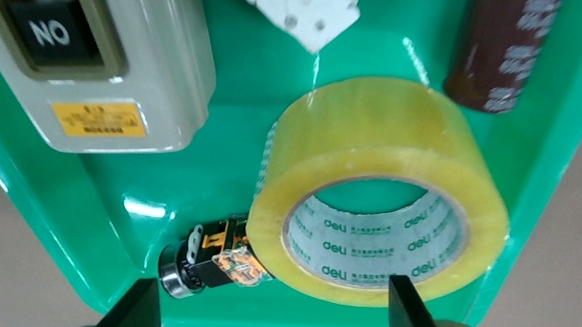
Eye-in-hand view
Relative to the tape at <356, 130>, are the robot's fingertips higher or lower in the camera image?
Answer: Lower.
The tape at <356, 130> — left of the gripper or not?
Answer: No.
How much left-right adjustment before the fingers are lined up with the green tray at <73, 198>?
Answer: 11.9 centimetres left.
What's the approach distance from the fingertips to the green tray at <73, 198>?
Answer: 5.7 centimetres.
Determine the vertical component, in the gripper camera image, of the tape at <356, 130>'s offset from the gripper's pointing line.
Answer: 6.6 centimetres up.
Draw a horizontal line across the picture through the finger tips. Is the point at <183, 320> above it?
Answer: No.
